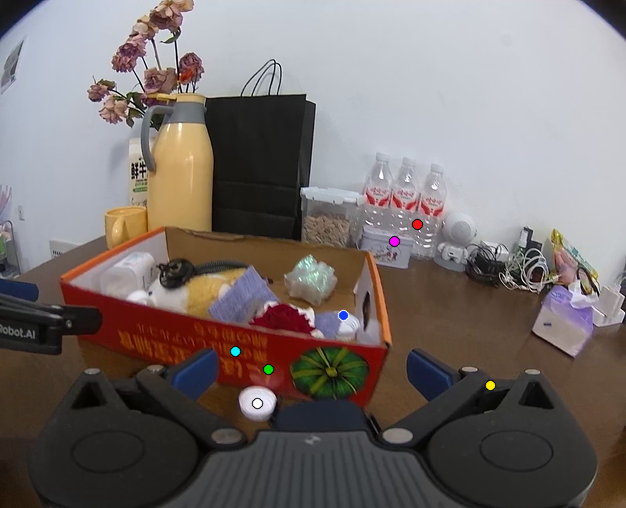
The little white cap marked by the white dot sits 21 cm from the camera.
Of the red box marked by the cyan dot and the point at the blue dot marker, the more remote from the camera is the point at the blue dot marker.
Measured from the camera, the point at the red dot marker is 61 cm away.
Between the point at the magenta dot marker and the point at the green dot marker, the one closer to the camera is the point at the green dot marker.
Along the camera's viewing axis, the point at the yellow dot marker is 8 cm out.
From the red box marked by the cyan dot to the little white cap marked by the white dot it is 4 cm.
